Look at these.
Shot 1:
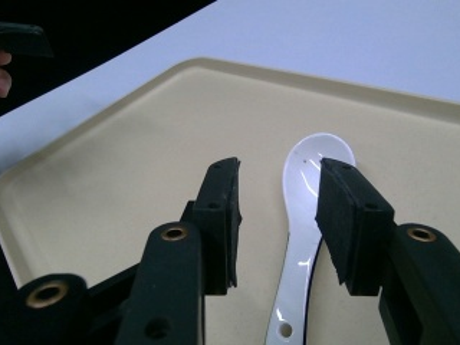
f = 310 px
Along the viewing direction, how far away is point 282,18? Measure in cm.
43.5 centimeters.
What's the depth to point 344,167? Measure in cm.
9.1 centimeters.
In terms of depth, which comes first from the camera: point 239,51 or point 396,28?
Point 396,28.
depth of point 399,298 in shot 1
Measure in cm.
6.4 centimeters.
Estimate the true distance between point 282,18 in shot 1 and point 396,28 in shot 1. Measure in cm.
16.7 centimeters.
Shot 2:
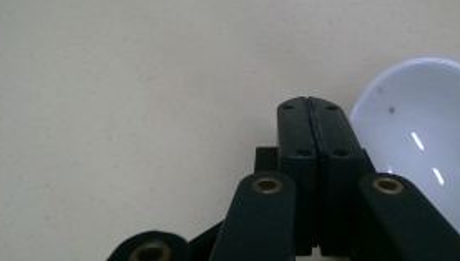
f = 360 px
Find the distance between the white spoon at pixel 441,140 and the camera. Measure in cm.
11.0 centimeters.
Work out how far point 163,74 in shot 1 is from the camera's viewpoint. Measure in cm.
38.3 centimeters.
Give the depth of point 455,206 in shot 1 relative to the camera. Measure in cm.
15.6 centimeters.
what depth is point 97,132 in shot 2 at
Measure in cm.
13.3 centimeters.
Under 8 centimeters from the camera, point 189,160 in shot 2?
No.
